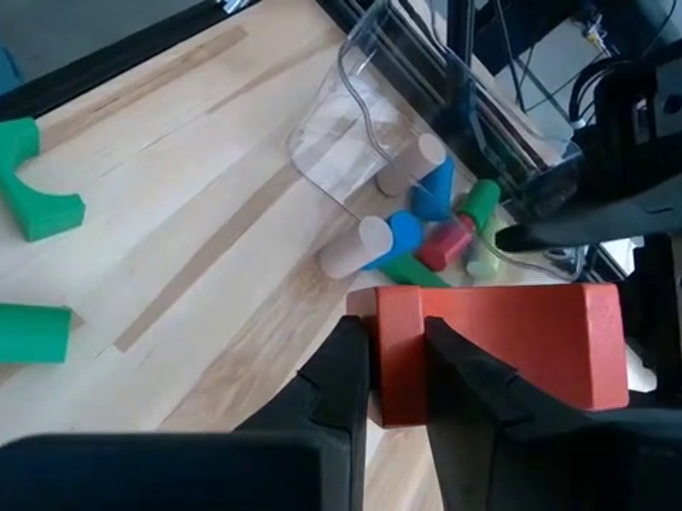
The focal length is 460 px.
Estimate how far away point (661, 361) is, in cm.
16.4
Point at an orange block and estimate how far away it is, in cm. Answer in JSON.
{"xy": [549, 327], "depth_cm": 10.9}
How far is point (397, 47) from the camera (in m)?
0.457
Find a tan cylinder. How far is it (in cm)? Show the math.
Position in the image: (363, 243)
Endpoints: (345, 232), (365, 263)
Apparent size = sqrt((365 - 345)**2 + (263 - 232)**2) = 37 px
Real size ~ 2.7 cm
Distance from the camera = focal length * real size / apparent size = 460 * 2.7 / 37 = 33.6 cm
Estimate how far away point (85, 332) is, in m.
0.263
